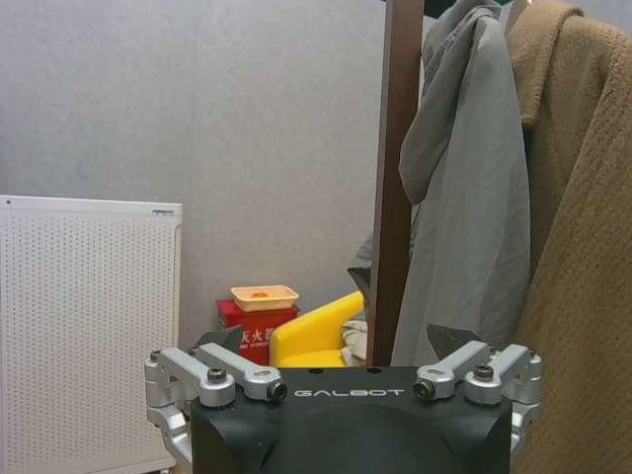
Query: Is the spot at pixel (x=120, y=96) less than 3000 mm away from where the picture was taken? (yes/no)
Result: Yes
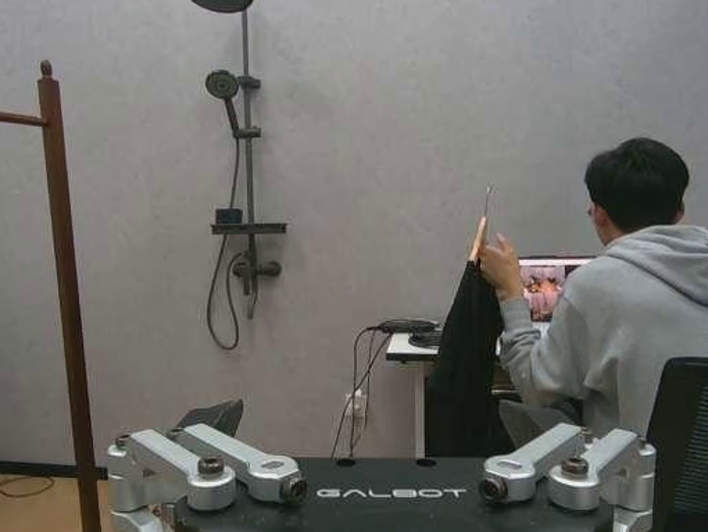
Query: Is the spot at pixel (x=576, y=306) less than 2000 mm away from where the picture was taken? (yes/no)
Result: Yes
